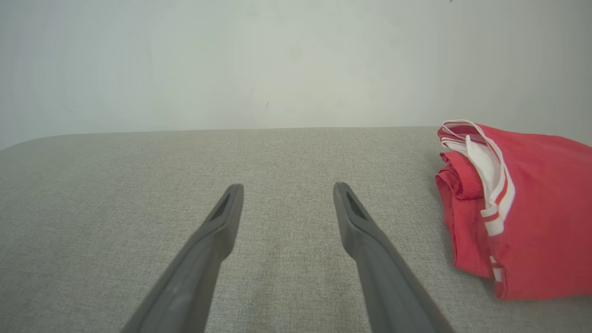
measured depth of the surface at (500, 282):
5.8 in
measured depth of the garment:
6.5 in
